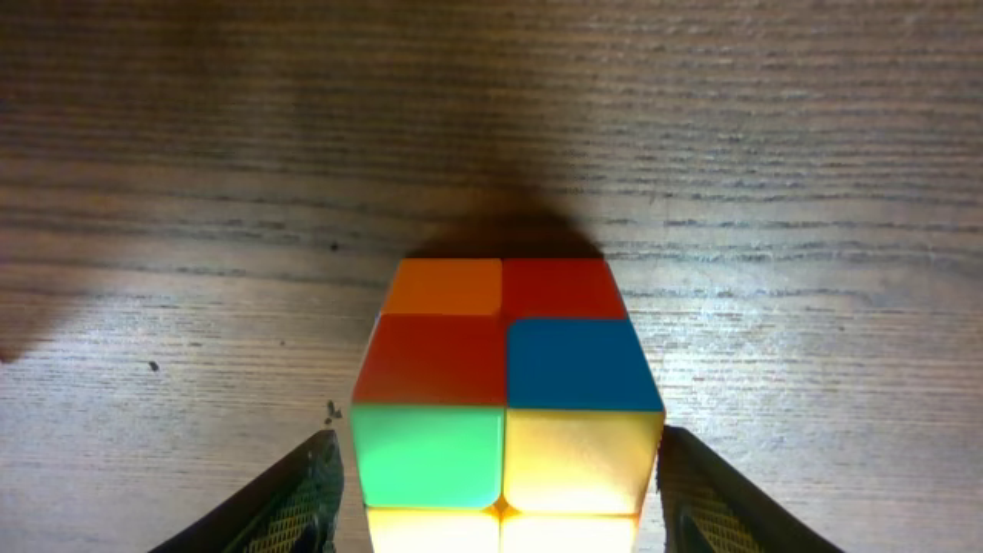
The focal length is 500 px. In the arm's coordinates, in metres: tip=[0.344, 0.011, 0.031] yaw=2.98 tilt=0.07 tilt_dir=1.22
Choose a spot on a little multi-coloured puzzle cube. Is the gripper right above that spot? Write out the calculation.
Little multi-coloured puzzle cube: at (510, 413)
Where the gripper would land: (486, 457)
Offset right in the picture: about 0.004 m
Offset up in the picture: about 0.018 m
Picture right, in the arm's axes = (cos(yaw), sin(yaw)) = (cos(2.98), sin(2.98)) = (-0.987, 0.161)
Picture up, in the arm's axes = (-sin(yaw), cos(yaw)) = (-0.161, -0.987)
Move = offset right * picture right + offset up * picture up = 0.004 * (-0.987, 0.161) + 0.018 * (-0.161, -0.987) = (-0.007, -0.017) m
Target = tip + move = (0.344, 0.011) + (-0.007, -0.017) = (0.337, -0.006) m
Length of the move = sqrt((-0.007)^2 + (-0.017)^2) = 0.018 m
Lined up (within 0.02 m)? 0.018 < 0.02, so yes
